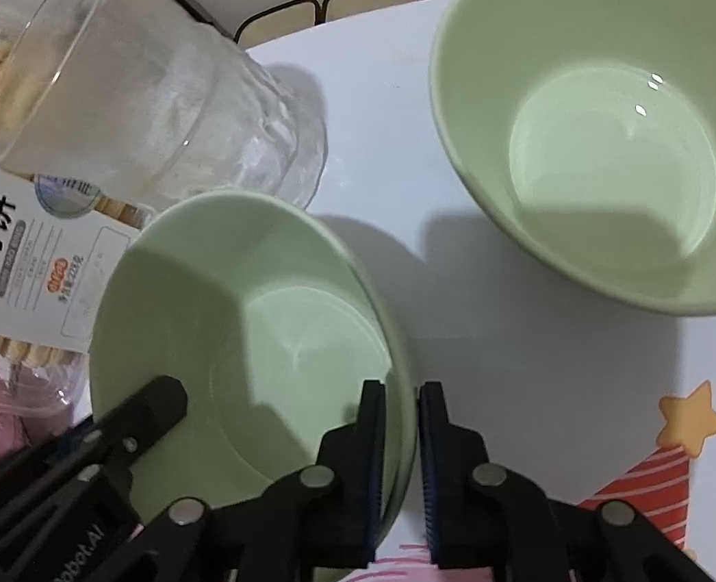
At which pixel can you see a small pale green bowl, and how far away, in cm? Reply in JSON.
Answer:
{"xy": [253, 337], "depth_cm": 16.4}

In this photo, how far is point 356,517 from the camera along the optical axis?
0.231 ft

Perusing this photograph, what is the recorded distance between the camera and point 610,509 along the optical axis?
0.06 m

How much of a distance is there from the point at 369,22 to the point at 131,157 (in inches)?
5.13

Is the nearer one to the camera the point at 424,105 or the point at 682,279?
the point at 682,279

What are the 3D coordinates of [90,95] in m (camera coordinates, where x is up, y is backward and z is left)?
(0.046, -0.078, 0.066)

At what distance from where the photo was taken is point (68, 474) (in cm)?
9.3

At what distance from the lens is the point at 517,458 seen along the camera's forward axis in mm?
131

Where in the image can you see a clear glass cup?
(157, 84)

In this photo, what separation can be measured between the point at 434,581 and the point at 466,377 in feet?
0.28

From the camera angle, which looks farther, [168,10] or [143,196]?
[143,196]

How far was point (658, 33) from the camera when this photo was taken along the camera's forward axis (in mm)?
95

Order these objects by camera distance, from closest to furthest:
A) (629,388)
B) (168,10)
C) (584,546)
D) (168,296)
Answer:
(584,546)
(168,10)
(629,388)
(168,296)

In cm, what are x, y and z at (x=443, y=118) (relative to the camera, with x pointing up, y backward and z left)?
(4.0, -9.0, -1.9)

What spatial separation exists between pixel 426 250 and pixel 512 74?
0.229ft

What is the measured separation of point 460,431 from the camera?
92 millimetres

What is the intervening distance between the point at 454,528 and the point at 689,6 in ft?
0.52

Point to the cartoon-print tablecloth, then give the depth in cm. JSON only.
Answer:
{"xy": [554, 337], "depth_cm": 13.1}

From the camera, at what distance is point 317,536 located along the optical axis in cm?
6.7

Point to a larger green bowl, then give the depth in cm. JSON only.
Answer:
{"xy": [630, 132], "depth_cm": 12.5}

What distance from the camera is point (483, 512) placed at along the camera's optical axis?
6.9 cm
